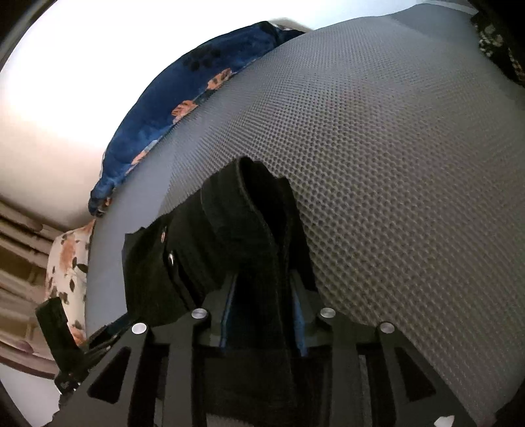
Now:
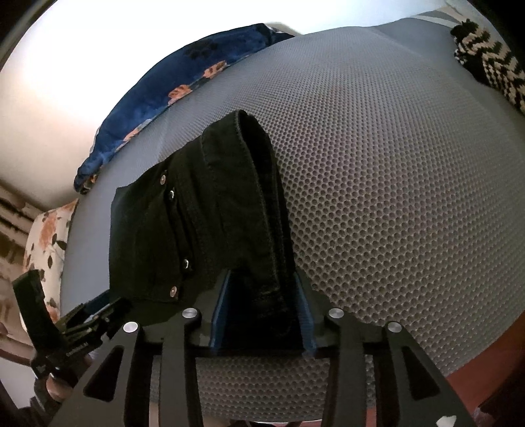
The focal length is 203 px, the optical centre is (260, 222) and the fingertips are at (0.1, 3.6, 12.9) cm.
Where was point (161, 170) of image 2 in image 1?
[164, 225]
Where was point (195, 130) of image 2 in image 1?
[203, 154]
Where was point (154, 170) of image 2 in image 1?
[158, 223]
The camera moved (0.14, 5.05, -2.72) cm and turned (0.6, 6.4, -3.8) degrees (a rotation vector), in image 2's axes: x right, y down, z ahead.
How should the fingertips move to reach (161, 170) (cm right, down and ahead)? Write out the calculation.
In image 1: (164, 225)
Lens distortion: too large to triangulate
Depth: about 18.7 cm
Right of the camera: about -10.2 cm
Down from the camera: about -5.3 cm
Offset = (right, down, depth) - fingertips = (-10.2, -5.3, 18.7) - (0.1, 3.6, 12.9) = (-10.3, -8.9, 5.8) cm
Is that point where the fingertips would close? no
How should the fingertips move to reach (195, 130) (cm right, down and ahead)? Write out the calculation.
In image 1: (203, 154)
Lens distortion: too large to triangulate
Depth: about 28.8 cm
Right of the camera: about -10.4 cm
Down from the camera: about -14.7 cm
Offset = (right, down, depth) - fingertips = (-10.4, -14.7, 28.8) - (0.1, 3.6, 12.9) = (-10.5, -18.3, 15.9) cm
Is that point where the fingertips would close? no
